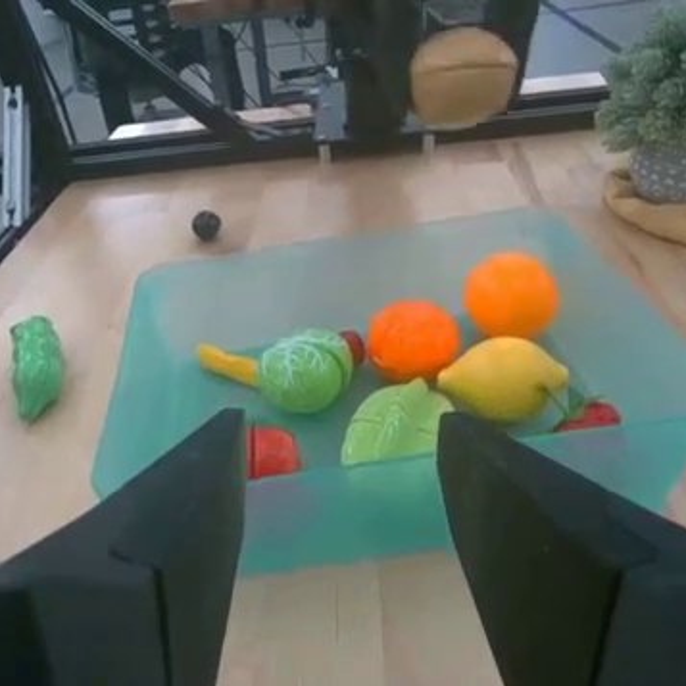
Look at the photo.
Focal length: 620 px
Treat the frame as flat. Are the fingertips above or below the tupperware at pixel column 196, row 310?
In the frame, the fingertips are below the tupperware at pixel column 196, row 310.

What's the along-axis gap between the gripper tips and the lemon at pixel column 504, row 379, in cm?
About 18.7cm, forward only.

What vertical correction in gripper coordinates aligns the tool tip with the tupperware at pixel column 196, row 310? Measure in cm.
Shift 6.5cm down.

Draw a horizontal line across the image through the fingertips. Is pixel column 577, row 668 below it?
Yes.

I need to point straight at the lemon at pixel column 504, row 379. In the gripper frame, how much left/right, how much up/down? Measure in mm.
Move the gripper 96mm right and 71mm down.

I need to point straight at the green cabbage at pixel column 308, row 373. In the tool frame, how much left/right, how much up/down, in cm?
You'd move 0.1cm left and 7.8cm down.

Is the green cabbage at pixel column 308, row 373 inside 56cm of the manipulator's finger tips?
Yes.

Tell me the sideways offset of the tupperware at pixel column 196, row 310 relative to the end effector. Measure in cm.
Around 7.0cm left.

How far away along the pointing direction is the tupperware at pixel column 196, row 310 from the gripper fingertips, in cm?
Approx. 28.1cm.

